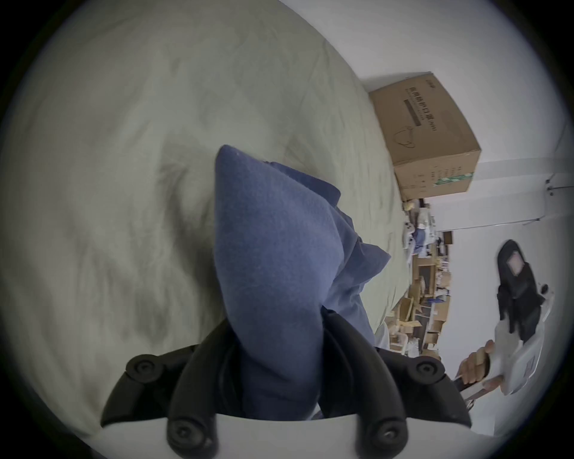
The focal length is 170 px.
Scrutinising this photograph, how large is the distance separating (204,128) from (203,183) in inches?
1.81

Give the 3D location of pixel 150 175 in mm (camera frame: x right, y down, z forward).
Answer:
(-83, -33, 78)

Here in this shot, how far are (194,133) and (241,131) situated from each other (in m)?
0.04

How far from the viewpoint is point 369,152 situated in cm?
38.7

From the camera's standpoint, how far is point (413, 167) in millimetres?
666

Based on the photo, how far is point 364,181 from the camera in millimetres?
321

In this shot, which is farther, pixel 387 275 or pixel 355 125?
pixel 387 275

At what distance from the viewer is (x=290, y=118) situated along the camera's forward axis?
0.573 ft

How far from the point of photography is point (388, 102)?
0.67m

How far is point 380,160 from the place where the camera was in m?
0.48

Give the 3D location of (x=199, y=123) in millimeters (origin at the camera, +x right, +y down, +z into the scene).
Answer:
(-66, -81, 101)

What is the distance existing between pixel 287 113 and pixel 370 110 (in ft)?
2.31

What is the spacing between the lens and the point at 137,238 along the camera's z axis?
0.236 ft

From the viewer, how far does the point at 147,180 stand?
0.08 metres

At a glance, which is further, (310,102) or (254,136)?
(310,102)

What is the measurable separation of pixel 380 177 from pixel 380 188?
4.7 centimetres

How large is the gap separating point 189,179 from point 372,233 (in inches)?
13.21

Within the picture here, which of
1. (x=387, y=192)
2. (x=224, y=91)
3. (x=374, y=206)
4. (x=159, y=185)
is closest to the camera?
(x=159, y=185)

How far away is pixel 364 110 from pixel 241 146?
2.078ft

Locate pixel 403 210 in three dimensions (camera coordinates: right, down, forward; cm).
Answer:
(56.1, -9.7, 69.8)

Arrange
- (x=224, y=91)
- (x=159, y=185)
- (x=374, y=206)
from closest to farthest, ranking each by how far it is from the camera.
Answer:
(x=159, y=185) < (x=224, y=91) < (x=374, y=206)

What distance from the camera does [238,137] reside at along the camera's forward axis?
12.4cm

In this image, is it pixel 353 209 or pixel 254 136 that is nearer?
pixel 254 136
